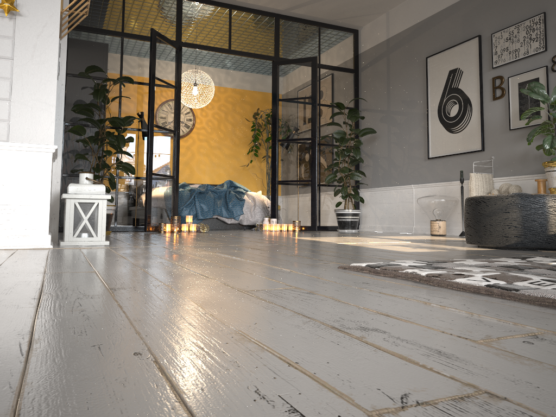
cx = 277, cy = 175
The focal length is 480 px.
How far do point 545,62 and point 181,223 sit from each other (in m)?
4.51

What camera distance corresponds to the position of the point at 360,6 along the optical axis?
6.41m

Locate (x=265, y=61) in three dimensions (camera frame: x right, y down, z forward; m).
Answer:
(-0.22, -2.05, 8.65)

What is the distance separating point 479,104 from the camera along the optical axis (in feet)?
16.5

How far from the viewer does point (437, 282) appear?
1.34m

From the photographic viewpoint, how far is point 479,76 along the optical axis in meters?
5.04

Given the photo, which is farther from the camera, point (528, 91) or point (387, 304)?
point (528, 91)

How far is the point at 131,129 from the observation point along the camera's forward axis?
572 centimetres

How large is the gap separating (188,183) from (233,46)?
3.06 metres

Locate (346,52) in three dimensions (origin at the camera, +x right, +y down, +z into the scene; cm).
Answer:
(101, -182, 710)

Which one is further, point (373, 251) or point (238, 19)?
point (238, 19)

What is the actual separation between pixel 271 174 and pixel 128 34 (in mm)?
2494

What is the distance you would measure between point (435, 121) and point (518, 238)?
2.94 metres

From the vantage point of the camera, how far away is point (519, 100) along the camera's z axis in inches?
181

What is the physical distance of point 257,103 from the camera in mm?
9347

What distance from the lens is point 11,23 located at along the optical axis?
275 centimetres

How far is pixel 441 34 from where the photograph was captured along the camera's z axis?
18.5 feet

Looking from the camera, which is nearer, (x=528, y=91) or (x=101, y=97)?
(x=528, y=91)

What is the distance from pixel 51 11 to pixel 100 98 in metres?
2.29

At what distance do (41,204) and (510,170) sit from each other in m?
4.11

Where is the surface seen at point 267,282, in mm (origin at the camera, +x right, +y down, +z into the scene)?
(-30, 315, 1424)

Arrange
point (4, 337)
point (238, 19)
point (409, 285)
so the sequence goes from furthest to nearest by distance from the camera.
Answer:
point (238, 19) > point (409, 285) > point (4, 337)

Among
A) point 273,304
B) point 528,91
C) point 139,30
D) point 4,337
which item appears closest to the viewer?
point 4,337
